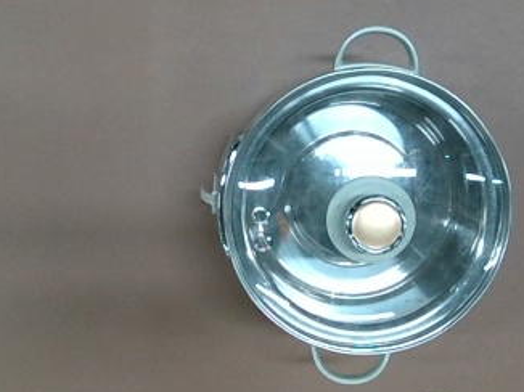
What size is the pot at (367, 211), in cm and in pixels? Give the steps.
Real span ~ 25.2 cm
Edge pixels: (258, 306), (475, 114)
Span in the image = sqrt((475 - 258)**2 + (306 - 114)**2) = 290 px
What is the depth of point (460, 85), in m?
0.64
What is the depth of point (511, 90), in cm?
64.1
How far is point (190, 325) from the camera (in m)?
0.66
